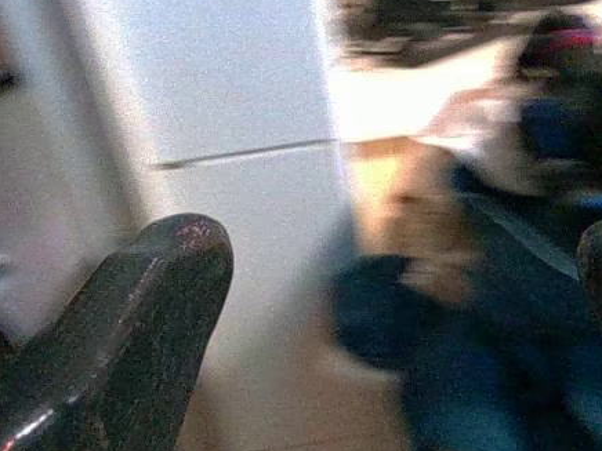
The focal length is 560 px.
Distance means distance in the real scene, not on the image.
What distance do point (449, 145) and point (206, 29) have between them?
6.06 inches

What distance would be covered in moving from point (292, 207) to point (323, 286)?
0.217 ft

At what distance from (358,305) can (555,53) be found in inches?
7.09

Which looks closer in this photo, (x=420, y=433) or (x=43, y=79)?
(x=420, y=433)

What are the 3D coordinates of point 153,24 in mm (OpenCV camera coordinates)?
(-83, -114, 321)

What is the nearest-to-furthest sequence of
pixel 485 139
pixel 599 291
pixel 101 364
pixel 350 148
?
pixel 101 364, pixel 599 291, pixel 485 139, pixel 350 148

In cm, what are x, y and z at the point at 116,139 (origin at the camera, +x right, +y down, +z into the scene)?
(-11.1, -5.2, 34.9)

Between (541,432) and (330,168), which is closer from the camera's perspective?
(541,432)

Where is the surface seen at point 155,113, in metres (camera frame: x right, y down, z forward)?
(-0.087, -0.067, 0.345)

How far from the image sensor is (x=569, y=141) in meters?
0.25

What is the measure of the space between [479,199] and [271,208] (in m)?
0.15

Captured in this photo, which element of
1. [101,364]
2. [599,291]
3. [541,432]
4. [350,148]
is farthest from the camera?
[350,148]

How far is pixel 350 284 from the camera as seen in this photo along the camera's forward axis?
35.5 cm

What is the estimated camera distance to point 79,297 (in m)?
0.07

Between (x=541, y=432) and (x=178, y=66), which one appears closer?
(x=541, y=432)

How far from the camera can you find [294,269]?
40.1 cm

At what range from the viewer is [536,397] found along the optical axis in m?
0.24

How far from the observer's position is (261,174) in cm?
36.8

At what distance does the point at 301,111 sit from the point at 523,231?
16.0cm

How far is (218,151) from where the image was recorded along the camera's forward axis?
359mm

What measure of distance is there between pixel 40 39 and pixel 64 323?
294mm

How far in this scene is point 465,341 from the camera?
26.1cm

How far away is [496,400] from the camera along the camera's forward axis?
9.74 inches
